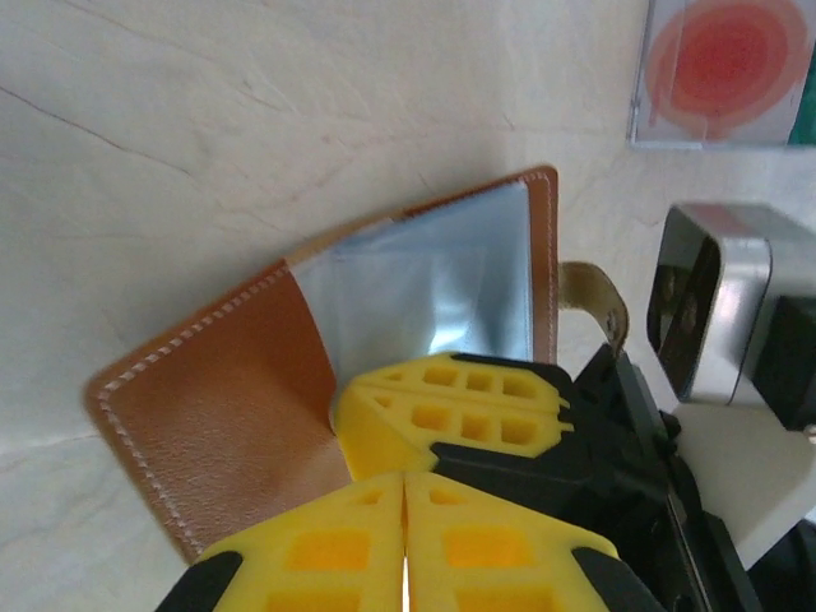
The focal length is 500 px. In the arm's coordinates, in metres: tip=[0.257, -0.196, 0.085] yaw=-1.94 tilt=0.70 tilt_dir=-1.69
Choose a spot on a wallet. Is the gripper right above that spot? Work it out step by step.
Wallet: at (213, 415)
Going straight down, the gripper lands at: (271, 391)
Error right in the image ≈ -0.016 m
Error up in the image ≈ 0.000 m
Image right, in the arm's axes = (cos(yaw), sin(yaw)) = (cos(-1.94), sin(-1.94)) = (-0.361, -0.933)
Image up, in the arm's axes = (-sin(yaw), cos(yaw)) = (0.933, -0.361)
Move = error right × image right + error up × image up = -0.016 × (-0.361, -0.933) + 0.000 × (0.933, -0.361) = (0.006, 0.015) m
New position = tip + move = (0.257, -0.196) + (0.006, 0.015) = (0.263, -0.181) m
Distance to move = √(0.006² + 0.015²) = 0.016 m
Lined up (within 0.02 m)? 0.016 < 0.02, so yes
